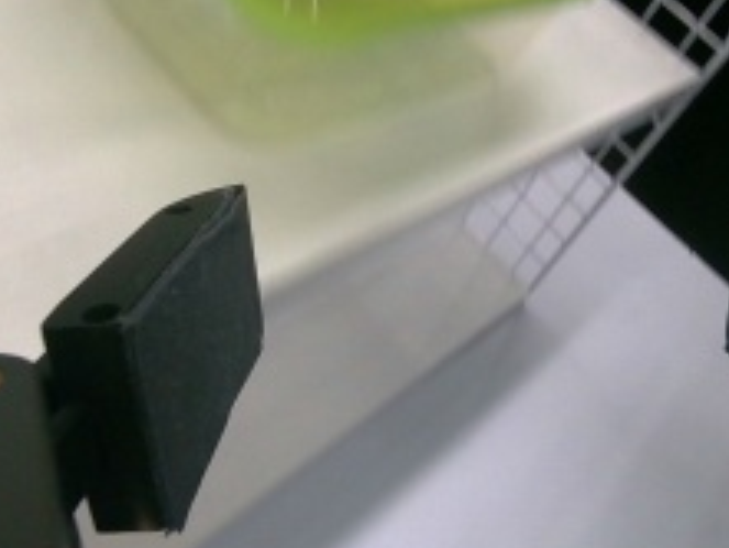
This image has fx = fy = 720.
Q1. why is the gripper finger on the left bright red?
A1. it isn't red, the gripper finger is black or very dark grey.

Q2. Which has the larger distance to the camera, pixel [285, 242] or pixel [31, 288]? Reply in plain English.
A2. Between pixel [285, 242] and pixel [31, 288], the more distant from the lens is pixel [285, 242].

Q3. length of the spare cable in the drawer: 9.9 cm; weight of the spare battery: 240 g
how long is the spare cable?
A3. 9.9 cm

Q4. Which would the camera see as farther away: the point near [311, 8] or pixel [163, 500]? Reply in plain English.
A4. Between the point near [311, 8] and pixel [163, 500], the one lying at greater depth is the point near [311, 8].

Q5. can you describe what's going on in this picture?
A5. a dark gripper finger with a flat pad sticks in from the left, in front of a pale shelf-like surface with a wire grid at its side. something bright green and blurry sits at the top, and a light surface with a soft shadow is below.

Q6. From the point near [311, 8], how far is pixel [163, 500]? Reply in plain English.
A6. The point near [311, 8] and pixel [163, 500] are 11.6cm apart.

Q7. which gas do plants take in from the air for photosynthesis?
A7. carbon dioxide

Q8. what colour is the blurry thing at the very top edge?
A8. bright lime green

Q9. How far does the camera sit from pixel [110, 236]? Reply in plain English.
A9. Pixel [110, 236] appears at a camera distance of 17.2cm.

